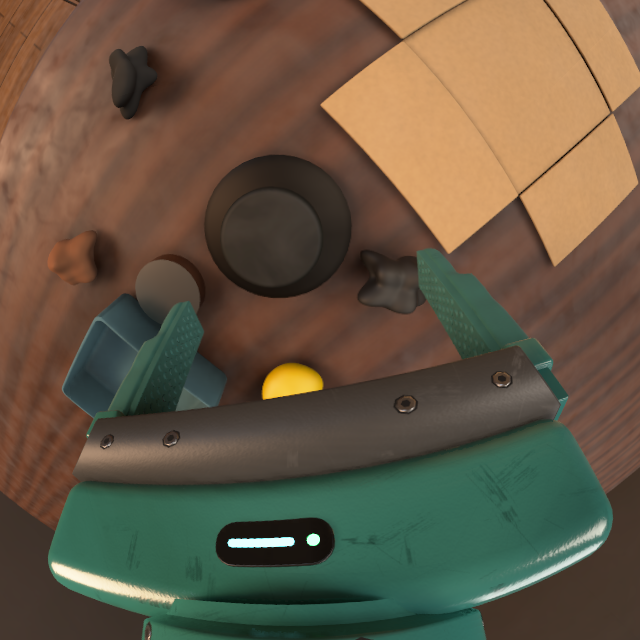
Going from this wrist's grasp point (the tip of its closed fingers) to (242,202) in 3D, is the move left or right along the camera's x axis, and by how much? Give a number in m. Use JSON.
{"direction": "left", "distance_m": 0.040}

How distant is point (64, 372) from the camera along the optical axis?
304 mm

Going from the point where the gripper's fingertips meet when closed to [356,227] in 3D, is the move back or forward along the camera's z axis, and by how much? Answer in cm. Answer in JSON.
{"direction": "forward", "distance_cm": 8.2}

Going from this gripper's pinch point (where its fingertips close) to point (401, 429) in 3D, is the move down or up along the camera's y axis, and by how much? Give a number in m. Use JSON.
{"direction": "down", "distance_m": 0.033}

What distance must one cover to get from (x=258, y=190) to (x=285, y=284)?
6.4 centimetres

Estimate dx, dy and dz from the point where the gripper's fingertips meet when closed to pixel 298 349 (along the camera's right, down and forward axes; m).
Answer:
(-0.011, 0.039, 0.134)

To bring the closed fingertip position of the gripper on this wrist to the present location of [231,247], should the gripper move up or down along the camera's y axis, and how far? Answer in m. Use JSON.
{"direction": "up", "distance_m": 0.034}

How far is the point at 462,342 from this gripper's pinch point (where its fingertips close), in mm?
77

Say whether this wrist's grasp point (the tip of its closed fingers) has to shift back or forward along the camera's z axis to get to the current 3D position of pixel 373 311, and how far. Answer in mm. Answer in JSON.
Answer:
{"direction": "forward", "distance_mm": 116}

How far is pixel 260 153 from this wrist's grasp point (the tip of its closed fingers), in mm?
124

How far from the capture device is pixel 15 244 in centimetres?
22.6

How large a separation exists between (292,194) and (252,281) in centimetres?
6.4

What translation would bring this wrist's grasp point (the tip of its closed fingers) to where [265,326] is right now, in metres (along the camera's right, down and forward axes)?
(-0.039, 0.019, 0.122)

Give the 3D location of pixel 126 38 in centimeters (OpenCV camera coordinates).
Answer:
(-15.2, -22.1, 15.1)

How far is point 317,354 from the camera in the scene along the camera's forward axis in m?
0.288

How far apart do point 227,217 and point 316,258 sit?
63mm

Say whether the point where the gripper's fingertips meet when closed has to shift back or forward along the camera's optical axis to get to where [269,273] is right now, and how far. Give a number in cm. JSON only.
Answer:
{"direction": "forward", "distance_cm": 5.7}

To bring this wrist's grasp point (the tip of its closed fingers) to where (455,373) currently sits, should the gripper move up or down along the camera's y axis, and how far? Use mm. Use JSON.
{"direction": "down", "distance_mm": 24}

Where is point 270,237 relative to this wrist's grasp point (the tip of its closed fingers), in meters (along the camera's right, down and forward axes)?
(-0.023, -0.039, 0.046)

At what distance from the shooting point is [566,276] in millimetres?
250
